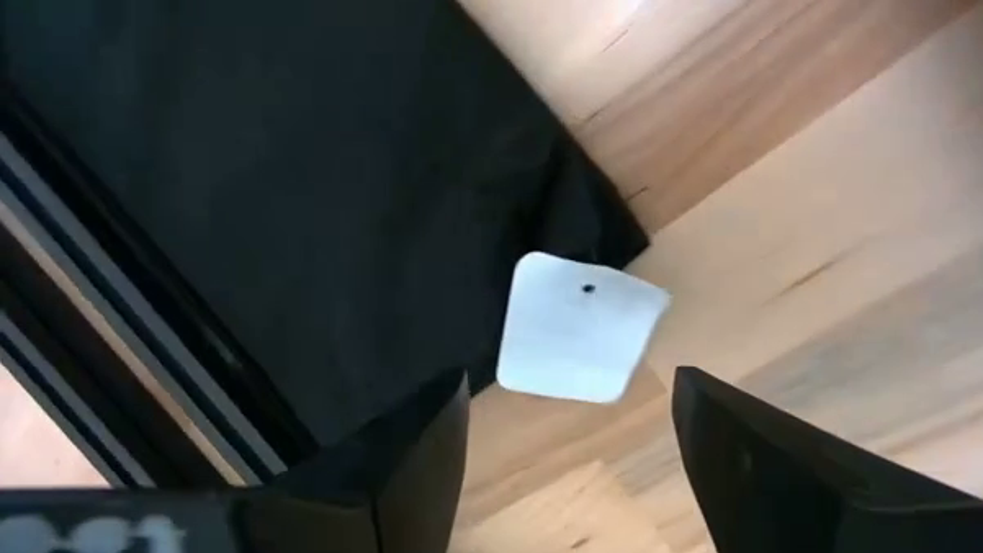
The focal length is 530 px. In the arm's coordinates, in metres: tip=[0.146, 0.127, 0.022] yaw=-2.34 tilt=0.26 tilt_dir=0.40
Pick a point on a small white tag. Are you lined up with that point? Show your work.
Small white tag: pixel (576, 329)
Where the gripper would land: (594, 346)
Gap right in the picture ≈ -0.004 m
Gap up in the picture ≈ 0.004 m
Picture right, in the arm's axes = (cos(yaw), sin(yaw)) = (cos(-2.34), sin(-2.34)) = (-0.696, -0.718)
Picture up, in the arm's axes = (-sin(yaw), cos(yaw)) = (0.718, -0.696)
Move = gap right × picture right + gap up × picture up = -0.004 × (-0.696, -0.718) + 0.004 × (0.718, -0.696) = (0.006, 0.000) m
Goal = tip + move = (0.146, 0.127) + (0.006, 0.000) = (0.152, 0.127) m
Length of the move = √(0.006² + 0.000²) = 0.006 m
Lined up (within 0.02 m)? 0.006 < 0.02, so yes
